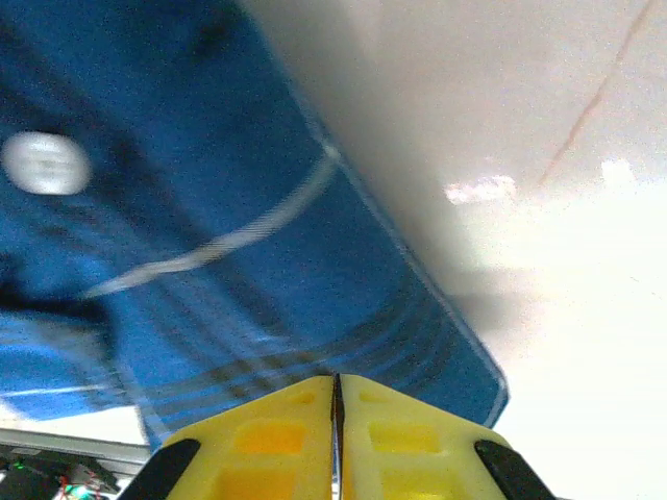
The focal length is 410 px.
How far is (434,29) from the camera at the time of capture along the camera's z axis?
4.22 inches

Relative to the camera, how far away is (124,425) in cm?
34.3

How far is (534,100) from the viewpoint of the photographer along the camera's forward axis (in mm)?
112

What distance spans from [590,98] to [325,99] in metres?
0.073

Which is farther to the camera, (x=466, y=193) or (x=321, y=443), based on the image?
(x=466, y=193)

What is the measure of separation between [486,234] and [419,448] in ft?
0.293

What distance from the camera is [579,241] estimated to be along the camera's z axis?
0.134m

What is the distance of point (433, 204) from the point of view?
0.140 metres

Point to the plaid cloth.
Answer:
(208,188)

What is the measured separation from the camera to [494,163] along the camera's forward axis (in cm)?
12.5

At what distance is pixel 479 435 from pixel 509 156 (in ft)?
0.287

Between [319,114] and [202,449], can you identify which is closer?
[202,449]

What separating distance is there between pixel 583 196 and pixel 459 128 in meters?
0.044

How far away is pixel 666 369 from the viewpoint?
0.523ft

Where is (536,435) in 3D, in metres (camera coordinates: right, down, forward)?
(0.105, 0.096, 0.208)

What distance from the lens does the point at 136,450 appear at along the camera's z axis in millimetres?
378

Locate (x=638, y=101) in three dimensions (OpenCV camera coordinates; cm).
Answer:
(8.0, -3.9, 10.6)
